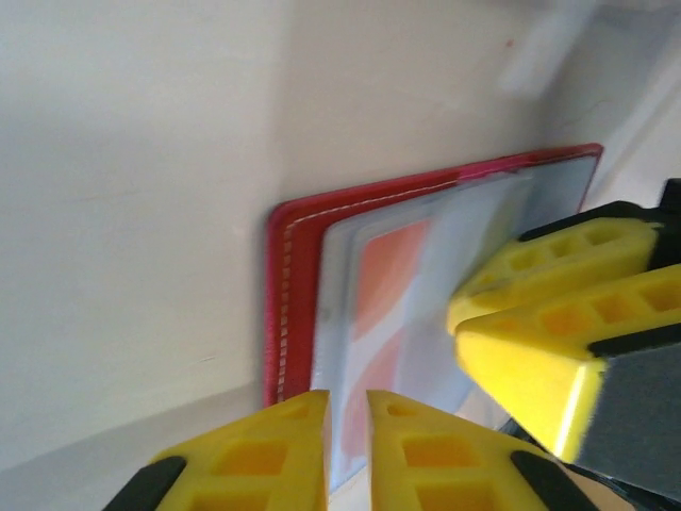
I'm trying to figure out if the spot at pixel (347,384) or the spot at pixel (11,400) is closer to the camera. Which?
The spot at pixel (11,400).
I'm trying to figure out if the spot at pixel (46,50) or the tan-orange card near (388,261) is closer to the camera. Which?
The spot at pixel (46,50).
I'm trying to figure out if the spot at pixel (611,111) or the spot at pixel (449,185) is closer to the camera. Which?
The spot at pixel (449,185).
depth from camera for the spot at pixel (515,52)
Approx. 4.3 in.
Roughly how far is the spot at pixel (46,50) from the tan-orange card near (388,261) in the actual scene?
Approx. 3.1 in.
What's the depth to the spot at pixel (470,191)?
Approx. 4.7 in.
